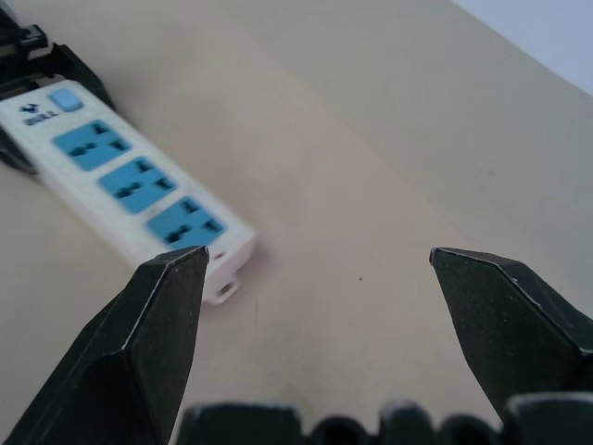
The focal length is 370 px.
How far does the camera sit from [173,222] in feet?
0.686

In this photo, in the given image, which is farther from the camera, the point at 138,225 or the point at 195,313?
the point at 138,225

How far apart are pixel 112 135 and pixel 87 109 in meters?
0.029

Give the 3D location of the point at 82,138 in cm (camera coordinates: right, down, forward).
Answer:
(-13.1, -5.2, 22.8)

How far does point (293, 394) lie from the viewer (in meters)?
0.200

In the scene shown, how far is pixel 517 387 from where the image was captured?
0.069m

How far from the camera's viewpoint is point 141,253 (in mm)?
195

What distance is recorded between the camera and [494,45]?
1.583ft

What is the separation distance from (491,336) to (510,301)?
0.41 inches

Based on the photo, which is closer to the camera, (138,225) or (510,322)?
(510,322)

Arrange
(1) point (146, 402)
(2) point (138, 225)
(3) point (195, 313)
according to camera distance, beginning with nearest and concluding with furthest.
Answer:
(1) point (146, 402) → (3) point (195, 313) → (2) point (138, 225)

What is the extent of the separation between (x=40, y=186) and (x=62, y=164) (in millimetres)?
32

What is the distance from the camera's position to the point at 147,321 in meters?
0.063

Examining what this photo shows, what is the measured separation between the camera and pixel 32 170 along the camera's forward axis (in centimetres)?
22.7

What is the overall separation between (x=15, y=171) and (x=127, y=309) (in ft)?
0.757

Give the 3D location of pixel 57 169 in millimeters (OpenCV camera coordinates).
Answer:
(-137, -31, 212)

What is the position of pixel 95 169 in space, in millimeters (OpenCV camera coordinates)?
(-117, -32, 218)

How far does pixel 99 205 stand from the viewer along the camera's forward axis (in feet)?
0.674

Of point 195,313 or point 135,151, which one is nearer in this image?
point 195,313

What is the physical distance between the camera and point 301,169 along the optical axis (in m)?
0.300

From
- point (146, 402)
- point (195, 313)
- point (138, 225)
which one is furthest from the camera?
point (138, 225)

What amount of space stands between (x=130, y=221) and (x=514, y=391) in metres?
0.192

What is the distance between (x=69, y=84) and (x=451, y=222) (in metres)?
0.307
